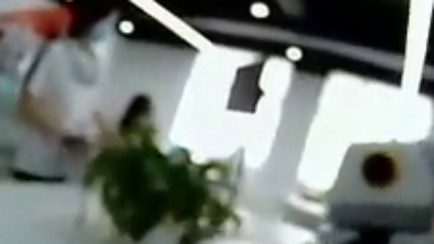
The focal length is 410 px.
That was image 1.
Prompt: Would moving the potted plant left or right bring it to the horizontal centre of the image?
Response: right

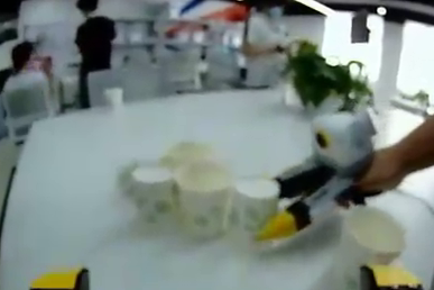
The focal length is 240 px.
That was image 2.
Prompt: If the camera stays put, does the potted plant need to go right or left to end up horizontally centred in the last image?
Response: left

